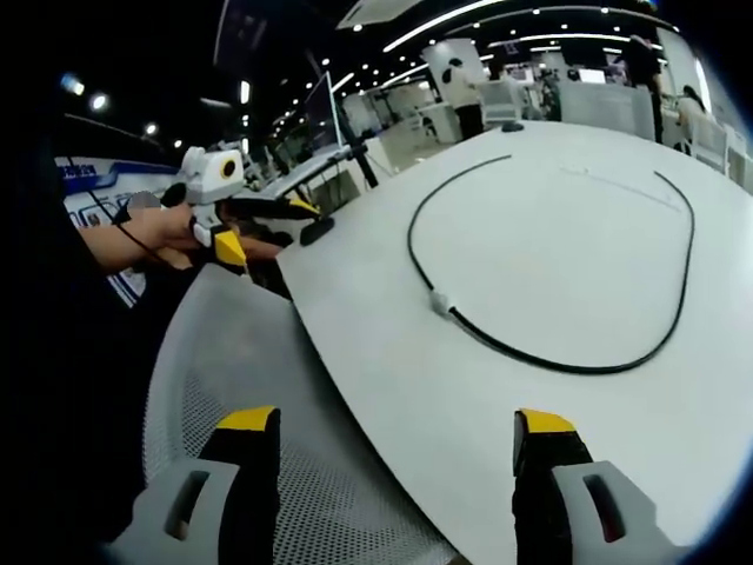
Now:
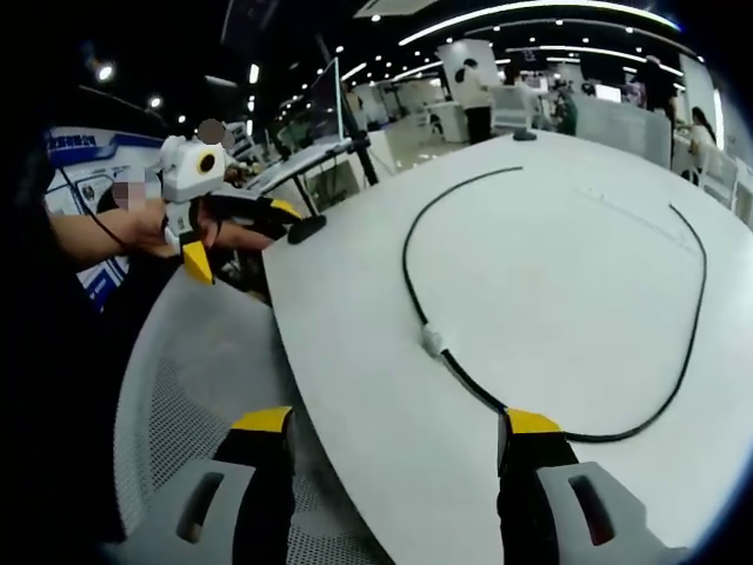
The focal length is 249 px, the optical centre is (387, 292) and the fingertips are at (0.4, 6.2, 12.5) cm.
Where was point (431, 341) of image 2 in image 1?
[439, 302]
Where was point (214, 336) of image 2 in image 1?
[238, 333]
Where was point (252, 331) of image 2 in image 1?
[274, 324]
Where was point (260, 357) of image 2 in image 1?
[285, 347]
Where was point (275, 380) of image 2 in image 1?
[302, 365]
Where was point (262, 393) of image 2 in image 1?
[289, 379]
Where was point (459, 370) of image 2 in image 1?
[467, 324]
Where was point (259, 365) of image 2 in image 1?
[284, 354]
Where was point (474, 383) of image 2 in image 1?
[482, 332]
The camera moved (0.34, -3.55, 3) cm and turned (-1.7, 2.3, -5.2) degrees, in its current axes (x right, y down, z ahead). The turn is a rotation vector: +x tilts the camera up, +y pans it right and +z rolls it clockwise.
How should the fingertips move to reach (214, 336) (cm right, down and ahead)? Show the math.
Match in image 1: (238, 333)
Lens distortion: too large to triangulate
Estimated depth ≈ 25.1 cm
Right of the camera ≈ -21.3 cm
Down from the camera ≈ 5.4 cm
Offset = (right, down, depth) - fingertips = (-21.3, 5.4, 25.1) - (0.4, 6.2, 12.5) = (-21.7, -0.8, 12.6) cm
Between the fingers? no
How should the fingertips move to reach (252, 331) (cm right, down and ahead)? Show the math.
Match in image 1: (274, 324)
Lens distortion: too large to triangulate
Estimated depth ≈ 31.0 cm
Right of the camera ≈ -18.9 cm
Down from the camera ≈ 5.5 cm
Offset = (right, down, depth) - fingertips = (-18.9, 5.5, 31.0) - (0.4, 6.2, 12.5) = (-19.3, -0.7, 18.5) cm
Between the fingers? no
